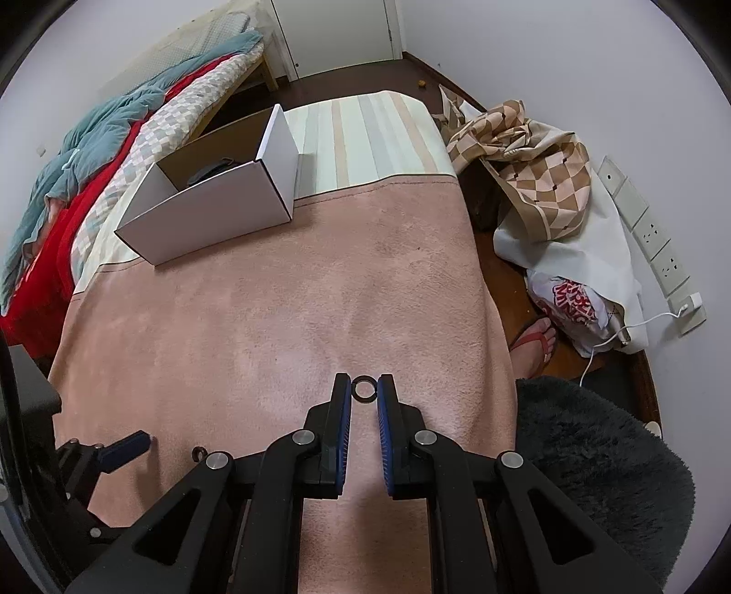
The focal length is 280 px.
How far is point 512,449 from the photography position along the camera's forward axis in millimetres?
147

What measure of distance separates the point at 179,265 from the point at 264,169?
0.143 m

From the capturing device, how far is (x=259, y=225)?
0.763ft

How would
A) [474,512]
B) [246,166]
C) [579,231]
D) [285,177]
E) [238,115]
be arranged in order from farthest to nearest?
[238,115] > [579,231] > [285,177] > [246,166] > [474,512]

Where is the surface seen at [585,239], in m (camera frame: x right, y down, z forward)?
(0.488, -0.156, 0.464)

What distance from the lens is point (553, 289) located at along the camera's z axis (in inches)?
19.20

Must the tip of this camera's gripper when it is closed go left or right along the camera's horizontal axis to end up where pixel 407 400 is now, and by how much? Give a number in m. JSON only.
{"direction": "right", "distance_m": 0.025}

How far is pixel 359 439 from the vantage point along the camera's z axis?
0.496 ft

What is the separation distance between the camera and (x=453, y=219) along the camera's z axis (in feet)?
0.691

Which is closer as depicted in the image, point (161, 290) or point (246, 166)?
point (246, 166)

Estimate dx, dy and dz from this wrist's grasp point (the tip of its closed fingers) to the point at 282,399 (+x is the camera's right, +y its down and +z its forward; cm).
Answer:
(-5.3, 2.0, 4.0)

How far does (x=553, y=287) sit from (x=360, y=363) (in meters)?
0.516

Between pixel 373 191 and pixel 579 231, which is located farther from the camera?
pixel 579 231

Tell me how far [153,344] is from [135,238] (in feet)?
0.358

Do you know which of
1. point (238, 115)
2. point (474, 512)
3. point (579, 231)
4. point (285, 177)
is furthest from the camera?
point (238, 115)

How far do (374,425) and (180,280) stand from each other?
223 mm

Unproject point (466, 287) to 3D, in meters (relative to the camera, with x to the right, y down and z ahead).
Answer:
(0.070, -0.016, 0.183)

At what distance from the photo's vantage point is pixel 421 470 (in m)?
0.066

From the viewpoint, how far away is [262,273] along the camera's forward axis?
21.6 cm

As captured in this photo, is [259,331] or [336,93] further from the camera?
[336,93]

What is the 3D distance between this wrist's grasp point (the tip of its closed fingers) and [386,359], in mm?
43

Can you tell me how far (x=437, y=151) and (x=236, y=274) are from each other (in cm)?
22.9

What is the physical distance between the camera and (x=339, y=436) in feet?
0.257

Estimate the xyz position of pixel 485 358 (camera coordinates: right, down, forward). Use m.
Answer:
(0.076, 0.030, 0.162)

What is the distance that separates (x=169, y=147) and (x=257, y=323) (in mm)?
680

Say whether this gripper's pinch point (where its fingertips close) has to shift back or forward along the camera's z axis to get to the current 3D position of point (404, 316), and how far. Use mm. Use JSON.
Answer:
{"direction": "forward", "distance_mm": 51}

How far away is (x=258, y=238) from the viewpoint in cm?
23.4
